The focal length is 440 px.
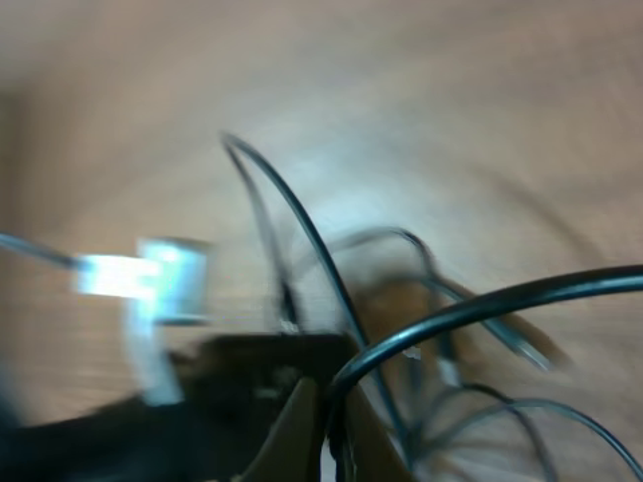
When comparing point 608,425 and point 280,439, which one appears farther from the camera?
point 608,425

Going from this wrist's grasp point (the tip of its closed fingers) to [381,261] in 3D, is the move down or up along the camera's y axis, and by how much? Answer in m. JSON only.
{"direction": "up", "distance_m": 0.023}

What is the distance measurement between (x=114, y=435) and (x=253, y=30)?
278mm

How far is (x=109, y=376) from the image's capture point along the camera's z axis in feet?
1.500

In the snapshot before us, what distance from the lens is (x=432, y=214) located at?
0.752 feet

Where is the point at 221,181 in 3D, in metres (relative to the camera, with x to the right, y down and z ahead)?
(-0.078, -0.047, 0.343)

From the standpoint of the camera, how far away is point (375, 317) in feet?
0.823

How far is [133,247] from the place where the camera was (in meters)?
0.430

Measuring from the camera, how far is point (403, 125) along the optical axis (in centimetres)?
24.0

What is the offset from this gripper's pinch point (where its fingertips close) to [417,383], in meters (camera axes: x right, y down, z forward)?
(0.050, 0.042, 0.138)

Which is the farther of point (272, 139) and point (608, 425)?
point (272, 139)

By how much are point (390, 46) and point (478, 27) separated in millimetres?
51

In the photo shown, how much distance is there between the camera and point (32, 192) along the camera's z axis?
61.1cm

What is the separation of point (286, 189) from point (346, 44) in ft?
0.326

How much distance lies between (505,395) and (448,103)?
0.148 m

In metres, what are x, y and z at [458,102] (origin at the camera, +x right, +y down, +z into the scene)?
(0.071, -0.071, 0.221)

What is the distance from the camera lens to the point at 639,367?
0.561ft

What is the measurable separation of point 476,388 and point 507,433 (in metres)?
0.023

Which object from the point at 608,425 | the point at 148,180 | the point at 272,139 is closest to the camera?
the point at 608,425

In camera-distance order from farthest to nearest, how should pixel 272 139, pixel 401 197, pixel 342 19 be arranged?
pixel 272 139 > pixel 342 19 > pixel 401 197

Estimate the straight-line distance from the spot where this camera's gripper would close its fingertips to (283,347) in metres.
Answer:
0.129

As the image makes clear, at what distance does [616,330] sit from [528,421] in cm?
5.7

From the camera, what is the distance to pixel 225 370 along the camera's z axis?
0.641ft

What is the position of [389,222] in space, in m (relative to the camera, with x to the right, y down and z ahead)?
(0.038, -0.010, 0.246)

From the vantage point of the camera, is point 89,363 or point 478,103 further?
point 89,363

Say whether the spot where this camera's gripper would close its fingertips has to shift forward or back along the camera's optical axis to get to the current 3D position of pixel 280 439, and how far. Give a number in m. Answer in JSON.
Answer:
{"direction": "back", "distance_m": 0.029}

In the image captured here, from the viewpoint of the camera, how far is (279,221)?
301 mm
